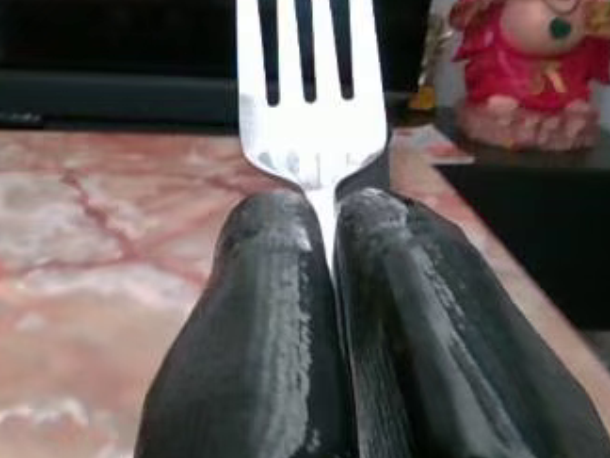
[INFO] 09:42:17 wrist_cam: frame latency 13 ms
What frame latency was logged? 13 ms
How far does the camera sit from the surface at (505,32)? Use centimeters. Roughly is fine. The camera is 149 cm from the surface at (505,32).
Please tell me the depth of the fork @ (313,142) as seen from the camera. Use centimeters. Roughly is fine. About 12 cm from the camera.
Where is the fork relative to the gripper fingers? Between the two fingers
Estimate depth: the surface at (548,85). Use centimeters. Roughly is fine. I'd estimate 152 cm.
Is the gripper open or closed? The gripper is closed on something thin.
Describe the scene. Two dark gripper fingers hold a silver fork with its tines pointing away from the camera. Behind it are a reddish marble-patterned surface and a dark object along the back. A figurine in pink-red clothing sits at the upper right.
